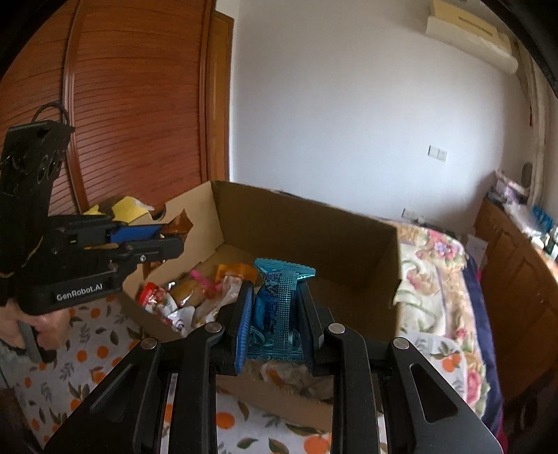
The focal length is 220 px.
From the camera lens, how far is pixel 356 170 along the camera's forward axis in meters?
1.709

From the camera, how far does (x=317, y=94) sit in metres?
1.532

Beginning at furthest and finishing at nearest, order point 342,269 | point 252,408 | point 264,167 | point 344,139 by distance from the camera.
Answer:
1. point 264,167
2. point 344,139
3. point 342,269
4. point 252,408

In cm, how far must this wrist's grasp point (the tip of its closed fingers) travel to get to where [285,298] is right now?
2.1

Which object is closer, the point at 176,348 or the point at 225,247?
the point at 176,348

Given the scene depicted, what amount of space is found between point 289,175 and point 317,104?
2.439 ft

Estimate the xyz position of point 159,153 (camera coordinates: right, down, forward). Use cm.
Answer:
(-50.9, -34.2, 81.5)

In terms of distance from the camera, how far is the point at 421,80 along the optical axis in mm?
1073

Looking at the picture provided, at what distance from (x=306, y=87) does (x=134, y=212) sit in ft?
5.547

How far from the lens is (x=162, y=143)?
2.651ft

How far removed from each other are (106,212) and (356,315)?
2.332 feet

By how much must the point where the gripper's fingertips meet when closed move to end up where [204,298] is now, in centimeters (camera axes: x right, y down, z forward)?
(-9.5, 5.5, 14.2)

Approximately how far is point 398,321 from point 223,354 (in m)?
0.128

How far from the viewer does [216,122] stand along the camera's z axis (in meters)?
1.764

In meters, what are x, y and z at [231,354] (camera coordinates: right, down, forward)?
(-0.015, 0.046, 0.069)

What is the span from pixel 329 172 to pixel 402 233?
1.046 metres

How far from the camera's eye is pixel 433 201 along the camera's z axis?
1490 millimetres

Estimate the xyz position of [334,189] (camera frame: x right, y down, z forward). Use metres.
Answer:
(0.556, -0.382, 1.888)

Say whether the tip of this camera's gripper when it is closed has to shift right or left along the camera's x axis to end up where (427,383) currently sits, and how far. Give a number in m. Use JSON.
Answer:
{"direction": "right", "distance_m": 0.051}

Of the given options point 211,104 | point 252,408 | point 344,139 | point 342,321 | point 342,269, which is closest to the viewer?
point 252,408

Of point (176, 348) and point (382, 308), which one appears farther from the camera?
point (382, 308)

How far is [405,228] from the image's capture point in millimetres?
975

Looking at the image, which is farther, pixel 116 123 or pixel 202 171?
pixel 202 171

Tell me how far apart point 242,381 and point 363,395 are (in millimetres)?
96

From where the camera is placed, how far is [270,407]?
13.4 cm

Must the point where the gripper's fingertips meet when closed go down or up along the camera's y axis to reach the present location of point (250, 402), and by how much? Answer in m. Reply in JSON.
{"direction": "down", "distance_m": 0.130}

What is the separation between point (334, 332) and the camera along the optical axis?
0.244 feet
